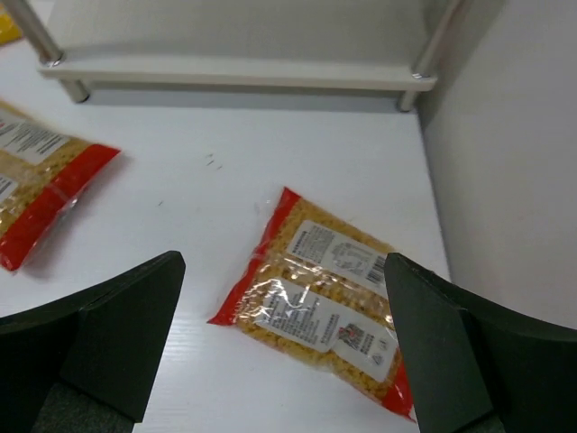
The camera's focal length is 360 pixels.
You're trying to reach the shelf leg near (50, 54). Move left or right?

Left

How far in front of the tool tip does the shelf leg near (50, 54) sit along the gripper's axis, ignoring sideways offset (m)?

0.326 metres

